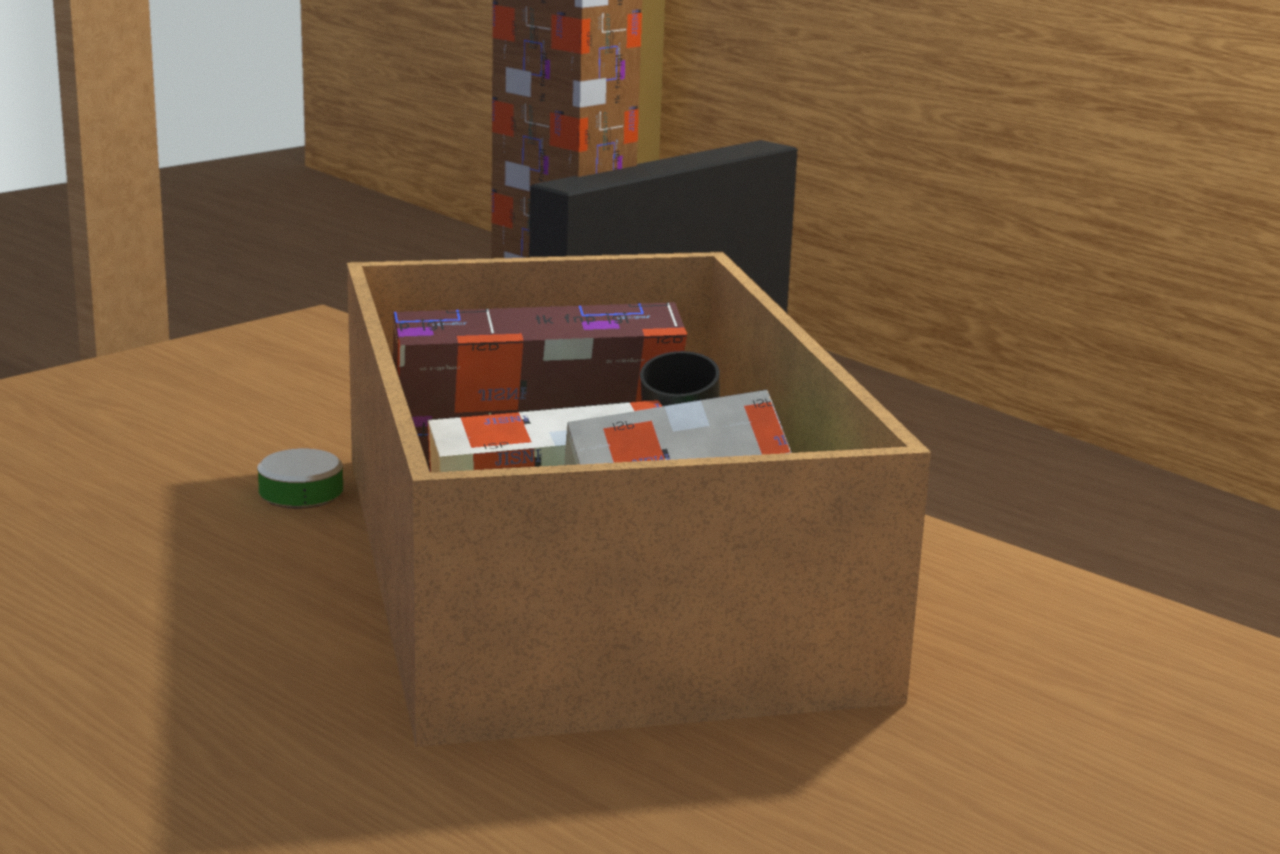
Q: Say the depth of the surface at <1095, 682>. Give it in feet.
A: 5.0 ft
Q: Quick one: the can located at <300, 478> or the surface at <706, 544>, which is farther out from the camera?
A: The can located at <300, 478>
Q: Distance of the surface at <912, 261> from the lens? Give it in feet.
A: 14.9 ft
